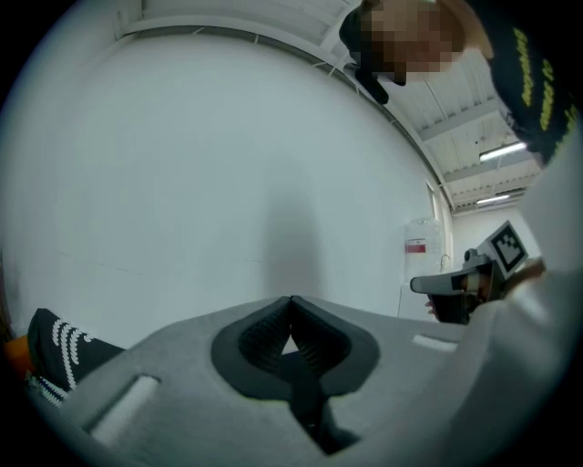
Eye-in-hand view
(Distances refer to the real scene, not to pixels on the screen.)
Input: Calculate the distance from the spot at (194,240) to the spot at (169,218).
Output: 106 millimetres
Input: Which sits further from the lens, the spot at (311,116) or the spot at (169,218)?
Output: The spot at (311,116)
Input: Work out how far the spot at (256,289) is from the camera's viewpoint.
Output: 426 millimetres
